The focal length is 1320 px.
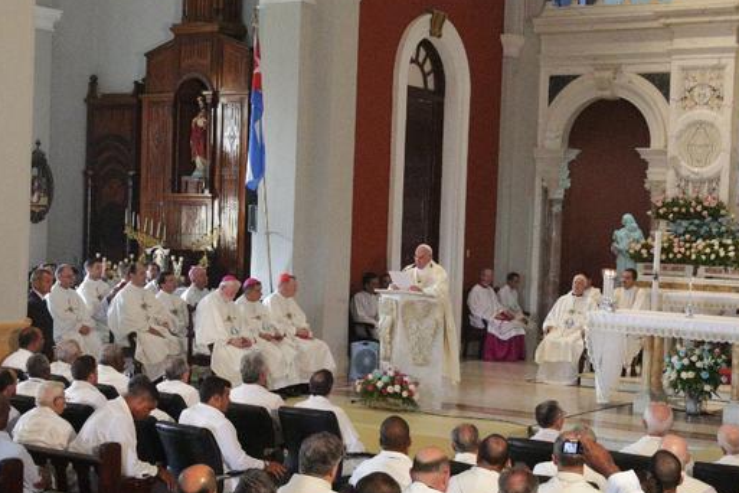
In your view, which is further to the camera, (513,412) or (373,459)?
(513,412)

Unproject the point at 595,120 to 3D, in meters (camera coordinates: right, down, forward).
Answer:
(3.56, -1.98, 20.94)

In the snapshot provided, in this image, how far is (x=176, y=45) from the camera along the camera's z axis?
18.3 m

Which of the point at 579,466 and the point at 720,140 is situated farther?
the point at 720,140

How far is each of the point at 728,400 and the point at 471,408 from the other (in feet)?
8.89

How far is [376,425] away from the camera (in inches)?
490

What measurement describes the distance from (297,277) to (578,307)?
11.6ft

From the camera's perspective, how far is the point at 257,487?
528 cm

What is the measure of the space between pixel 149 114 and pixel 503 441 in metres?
12.7

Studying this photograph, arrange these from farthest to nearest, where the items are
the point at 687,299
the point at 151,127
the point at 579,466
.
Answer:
1. the point at 151,127
2. the point at 687,299
3. the point at 579,466

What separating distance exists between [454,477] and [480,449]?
0.81 ft

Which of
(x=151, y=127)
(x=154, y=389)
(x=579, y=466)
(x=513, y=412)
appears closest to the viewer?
(x=579, y=466)

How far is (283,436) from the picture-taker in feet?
29.1

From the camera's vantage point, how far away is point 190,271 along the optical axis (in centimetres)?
1625

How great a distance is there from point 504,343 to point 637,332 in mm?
5453

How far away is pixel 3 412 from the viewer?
6.76m

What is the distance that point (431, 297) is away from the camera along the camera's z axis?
13.5m

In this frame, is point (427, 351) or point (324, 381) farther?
point (427, 351)

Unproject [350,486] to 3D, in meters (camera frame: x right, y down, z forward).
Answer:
(-0.09, 1.16, 6.37)

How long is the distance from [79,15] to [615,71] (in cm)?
778

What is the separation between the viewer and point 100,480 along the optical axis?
6.61 meters

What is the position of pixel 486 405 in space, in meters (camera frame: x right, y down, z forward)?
(1.20, 1.65, 13.62)

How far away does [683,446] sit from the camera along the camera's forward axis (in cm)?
692
